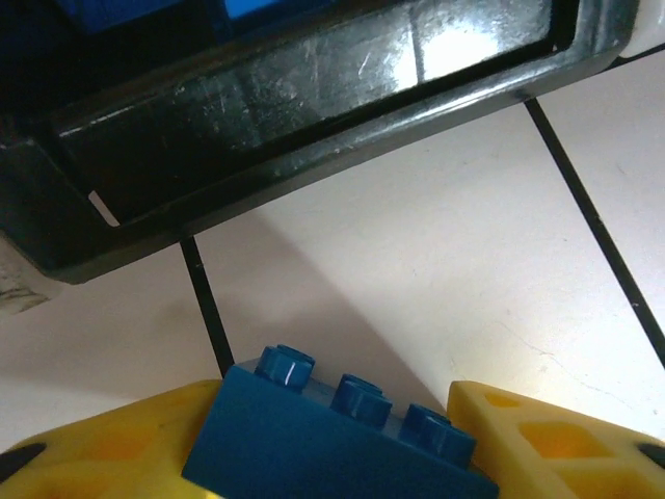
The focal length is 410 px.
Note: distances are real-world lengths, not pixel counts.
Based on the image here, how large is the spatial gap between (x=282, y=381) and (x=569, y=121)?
0.101m

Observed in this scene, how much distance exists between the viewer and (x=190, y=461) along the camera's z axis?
6.8cm

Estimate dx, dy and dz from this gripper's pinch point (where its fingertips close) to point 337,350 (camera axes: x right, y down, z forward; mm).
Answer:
(0, -10, 6)

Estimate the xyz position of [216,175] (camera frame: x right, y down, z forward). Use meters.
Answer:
(-0.020, -0.014, 0.073)

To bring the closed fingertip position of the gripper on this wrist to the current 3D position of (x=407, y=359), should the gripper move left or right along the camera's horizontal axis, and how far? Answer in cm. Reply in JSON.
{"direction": "right", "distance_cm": 1.7}

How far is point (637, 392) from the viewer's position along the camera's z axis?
0.316ft

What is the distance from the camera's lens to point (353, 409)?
69 millimetres

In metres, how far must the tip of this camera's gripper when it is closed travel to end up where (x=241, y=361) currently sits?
0.025

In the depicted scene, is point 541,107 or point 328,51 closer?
point 328,51

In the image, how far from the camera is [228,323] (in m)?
0.101

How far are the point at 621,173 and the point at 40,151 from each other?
0.129m

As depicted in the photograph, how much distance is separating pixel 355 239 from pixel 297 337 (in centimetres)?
2.8

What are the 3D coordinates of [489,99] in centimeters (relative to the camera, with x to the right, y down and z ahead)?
(3.1, -3.0, 8.1)

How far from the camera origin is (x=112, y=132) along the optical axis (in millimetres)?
64

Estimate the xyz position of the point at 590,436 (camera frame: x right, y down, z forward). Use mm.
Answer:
(43, 31, 67)

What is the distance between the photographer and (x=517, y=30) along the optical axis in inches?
2.94

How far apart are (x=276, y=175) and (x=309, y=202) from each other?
3.0 centimetres

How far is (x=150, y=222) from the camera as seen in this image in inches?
2.88

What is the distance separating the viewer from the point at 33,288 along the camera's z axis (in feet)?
0.243

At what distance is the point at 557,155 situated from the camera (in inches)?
4.27

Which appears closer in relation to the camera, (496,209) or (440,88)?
(440,88)

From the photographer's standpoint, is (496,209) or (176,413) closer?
(176,413)

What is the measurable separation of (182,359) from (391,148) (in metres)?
0.069

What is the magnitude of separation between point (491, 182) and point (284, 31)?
67 mm

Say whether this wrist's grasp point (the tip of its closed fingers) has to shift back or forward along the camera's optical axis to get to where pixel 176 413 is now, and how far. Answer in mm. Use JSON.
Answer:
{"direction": "back", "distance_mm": 19}
